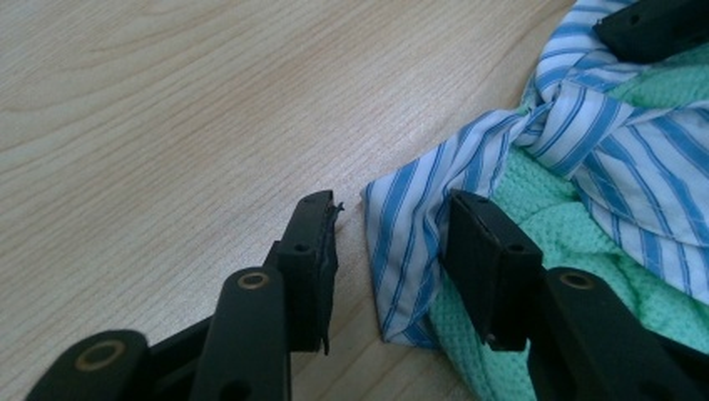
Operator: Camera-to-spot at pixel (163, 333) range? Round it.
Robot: The z-distance from the camera to the spot at pixel (163, 333) is 10 cm.
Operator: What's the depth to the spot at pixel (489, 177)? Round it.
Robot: From the lens, the spot at pixel (489, 177) is about 10 cm away.
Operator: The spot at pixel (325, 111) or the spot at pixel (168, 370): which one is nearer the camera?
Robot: Between the spot at pixel (325, 111) and the spot at pixel (168, 370), the one closer to the camera is the spot at pixel (168, 370).
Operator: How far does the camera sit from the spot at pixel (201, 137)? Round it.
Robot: The distance between the lens and the spot at pixel (201, 137) is 12 cm.
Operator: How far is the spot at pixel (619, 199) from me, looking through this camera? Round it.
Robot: From the viewpoint of this photo, the spot at pixel (619, 199) is 10 cm away.
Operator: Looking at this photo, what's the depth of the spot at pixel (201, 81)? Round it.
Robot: Measured from the camera, the spot at pixel (201, 81) is 12 cm away.
